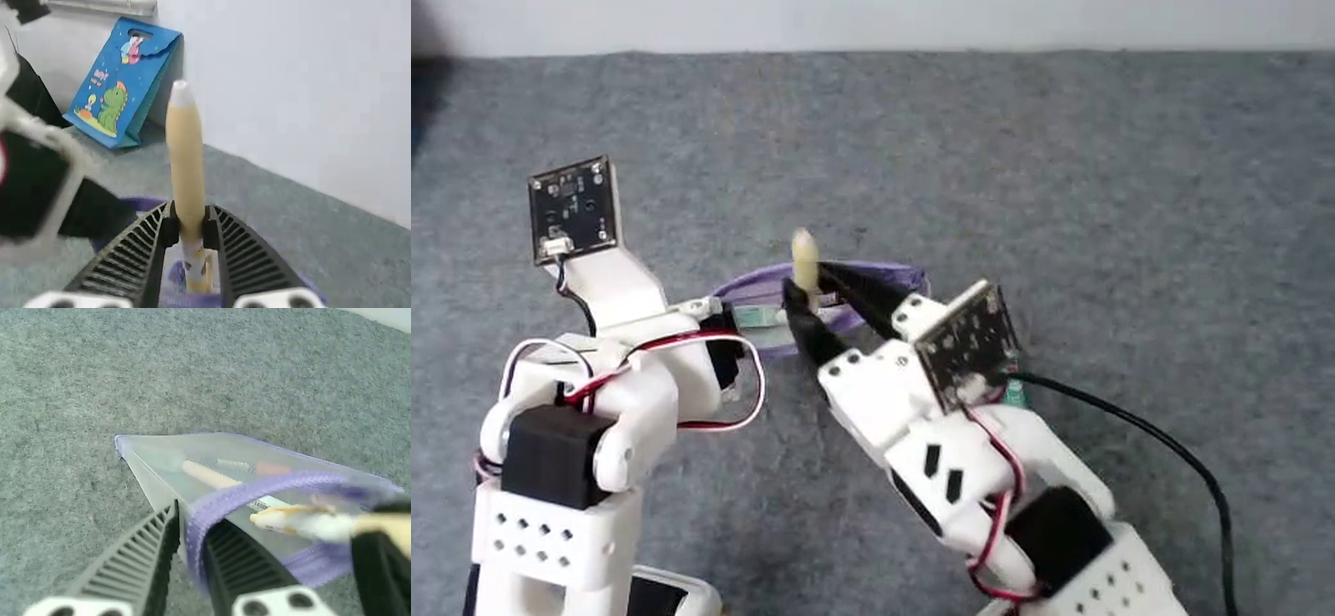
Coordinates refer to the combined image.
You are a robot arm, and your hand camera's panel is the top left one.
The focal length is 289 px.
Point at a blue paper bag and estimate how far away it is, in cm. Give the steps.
Pixel: (124, 84)
Edges: (95, 140), (159, 26)
Apparent size = sqrt((159 - 95)^2 + (140 - 26)^2) = 131 px
Actual size: about 26.5 cm
Distance = focal length * actual size / apparent size = 289 * 26.5 / 131 = 58.5 cm
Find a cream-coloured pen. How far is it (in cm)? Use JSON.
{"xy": [184, 155], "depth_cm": 10.1}
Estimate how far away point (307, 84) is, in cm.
45.2
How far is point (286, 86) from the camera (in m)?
0.472
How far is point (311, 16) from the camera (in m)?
0.412
